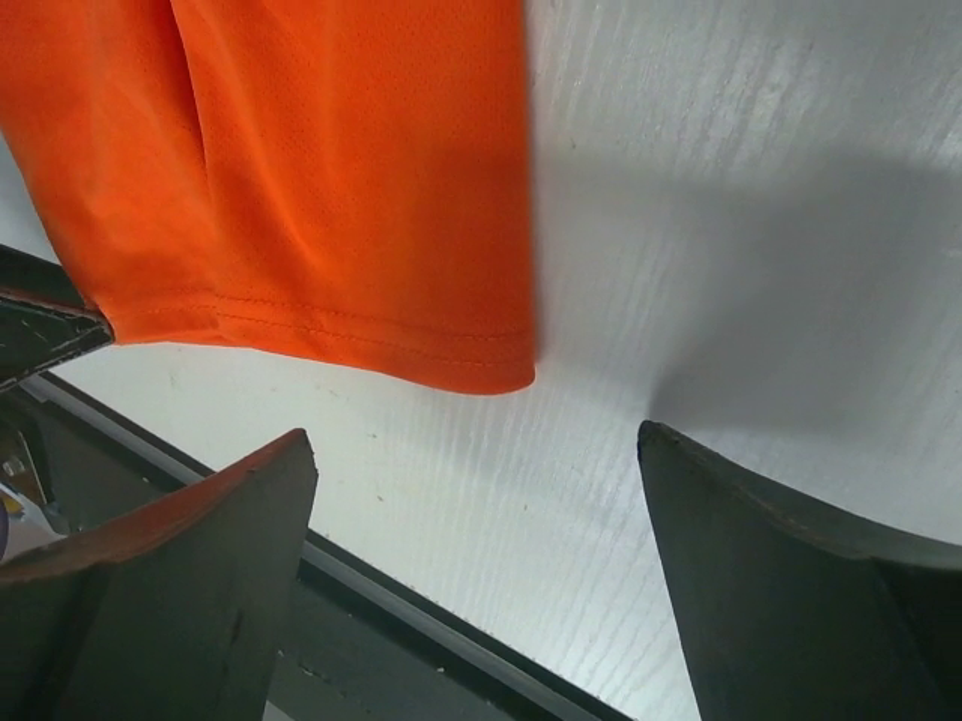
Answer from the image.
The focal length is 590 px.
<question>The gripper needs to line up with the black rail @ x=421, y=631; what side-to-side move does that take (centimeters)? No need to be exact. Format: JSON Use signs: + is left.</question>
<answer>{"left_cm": 3}</answer>
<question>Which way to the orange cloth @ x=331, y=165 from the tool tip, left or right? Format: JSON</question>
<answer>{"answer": "left"}</answer>
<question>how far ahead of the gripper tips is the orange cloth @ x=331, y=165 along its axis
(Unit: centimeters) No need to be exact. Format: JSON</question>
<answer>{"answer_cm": 6}</answer>
